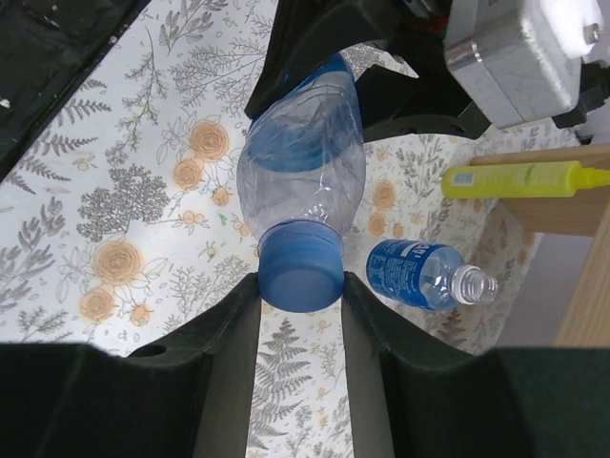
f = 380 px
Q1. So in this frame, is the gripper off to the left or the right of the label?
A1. left

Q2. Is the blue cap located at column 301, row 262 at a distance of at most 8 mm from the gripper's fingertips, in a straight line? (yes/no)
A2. no

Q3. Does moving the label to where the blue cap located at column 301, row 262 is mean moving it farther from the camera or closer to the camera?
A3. closer

